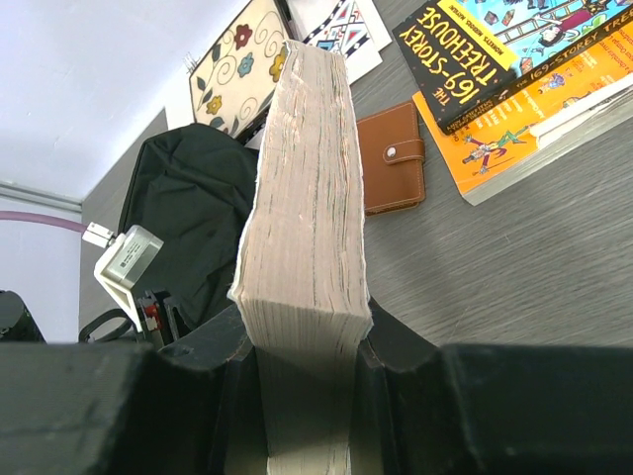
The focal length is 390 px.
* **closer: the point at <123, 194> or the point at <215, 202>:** the point at <215, 202>
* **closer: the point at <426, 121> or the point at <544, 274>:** the point at <544, 274>
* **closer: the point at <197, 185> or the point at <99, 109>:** the point at <197, 185>
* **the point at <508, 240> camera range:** 30.8 cm
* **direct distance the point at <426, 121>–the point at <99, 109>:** 68.9 cm
